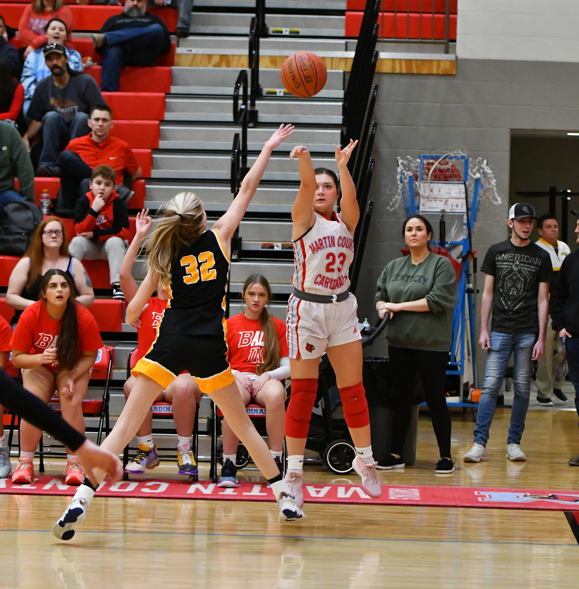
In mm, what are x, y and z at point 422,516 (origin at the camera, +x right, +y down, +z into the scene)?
(684, 1147, 8078)

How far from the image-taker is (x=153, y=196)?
564 inches

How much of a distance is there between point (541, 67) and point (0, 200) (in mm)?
5975

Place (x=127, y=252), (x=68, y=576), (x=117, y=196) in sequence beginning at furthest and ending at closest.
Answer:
1. (x=117, y=196)
2. (x=127, y=252)
3. (x=68, y=576)

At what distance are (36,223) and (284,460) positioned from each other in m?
3.60

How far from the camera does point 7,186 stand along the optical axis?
1299cm

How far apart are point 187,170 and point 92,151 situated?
172cm

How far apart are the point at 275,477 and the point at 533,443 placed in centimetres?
517

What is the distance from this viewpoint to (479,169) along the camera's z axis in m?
15.7

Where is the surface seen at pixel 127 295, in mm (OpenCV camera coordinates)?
(-1029, 10, 9984)

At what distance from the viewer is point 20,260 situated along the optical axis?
36.8 ft

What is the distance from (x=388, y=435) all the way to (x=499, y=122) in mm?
6029

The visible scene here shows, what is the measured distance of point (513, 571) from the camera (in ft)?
21.3

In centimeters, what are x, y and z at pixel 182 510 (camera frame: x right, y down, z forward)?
(-56, 114, 823)

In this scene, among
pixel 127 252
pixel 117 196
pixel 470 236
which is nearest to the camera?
pixel 127 252

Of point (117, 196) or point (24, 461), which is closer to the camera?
point (24, 461)

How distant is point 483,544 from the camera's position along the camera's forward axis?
717cm

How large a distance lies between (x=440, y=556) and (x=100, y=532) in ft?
5.42

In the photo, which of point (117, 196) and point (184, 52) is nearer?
point (117, 196)

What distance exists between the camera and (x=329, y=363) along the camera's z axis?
10.0 meters

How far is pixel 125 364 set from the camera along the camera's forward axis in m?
11.6

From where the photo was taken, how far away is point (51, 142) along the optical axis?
46.3 ft

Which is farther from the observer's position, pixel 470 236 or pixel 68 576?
pixel 470 236
